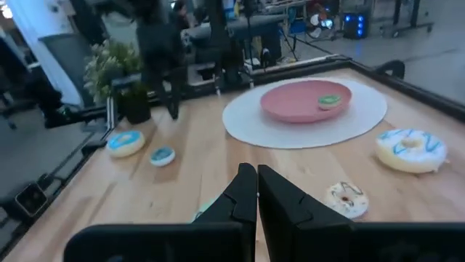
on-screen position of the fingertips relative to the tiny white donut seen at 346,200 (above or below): above
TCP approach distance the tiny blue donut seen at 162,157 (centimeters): 30.7
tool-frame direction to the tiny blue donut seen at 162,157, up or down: down
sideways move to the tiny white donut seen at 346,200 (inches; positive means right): +4.9
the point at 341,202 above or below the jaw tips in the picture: below
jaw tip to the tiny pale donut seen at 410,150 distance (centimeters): 30.7
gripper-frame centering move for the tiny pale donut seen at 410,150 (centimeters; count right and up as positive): [+22.8, -7.7]
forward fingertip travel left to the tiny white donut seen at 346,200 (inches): 5.4
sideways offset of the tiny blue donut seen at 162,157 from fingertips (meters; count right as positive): -0.146
